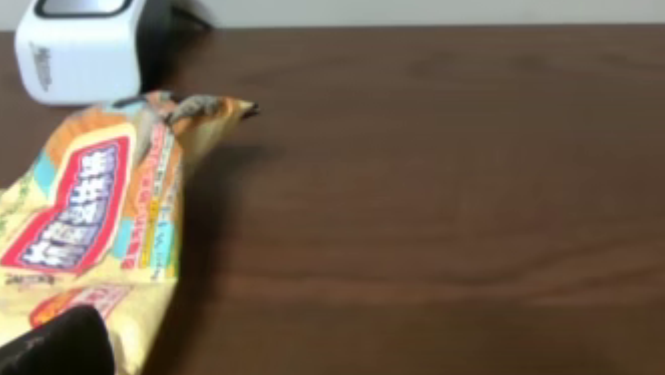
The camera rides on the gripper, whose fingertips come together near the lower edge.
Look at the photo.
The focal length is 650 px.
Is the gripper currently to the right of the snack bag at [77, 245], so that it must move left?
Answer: yes
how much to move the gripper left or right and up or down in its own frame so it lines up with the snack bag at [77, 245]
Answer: left 16.8 cm / down 11.0 cm
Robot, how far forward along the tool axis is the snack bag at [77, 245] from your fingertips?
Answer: 18.2 cm
